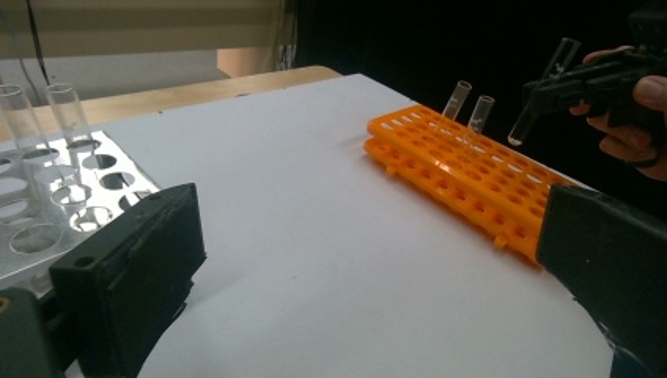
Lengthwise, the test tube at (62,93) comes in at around 39 mm.
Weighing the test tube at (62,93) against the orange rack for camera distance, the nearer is the test tube.
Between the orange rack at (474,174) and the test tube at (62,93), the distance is 346 mm.
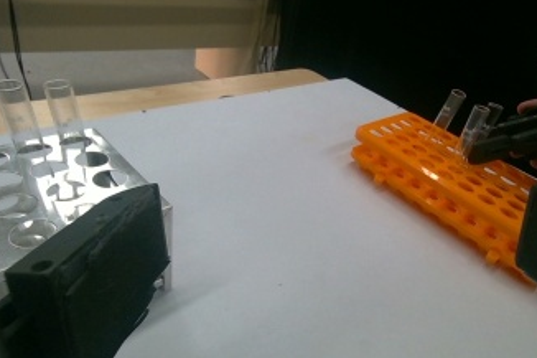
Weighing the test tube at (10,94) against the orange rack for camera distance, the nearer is the test tube.
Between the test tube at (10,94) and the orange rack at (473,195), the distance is 361 mm.
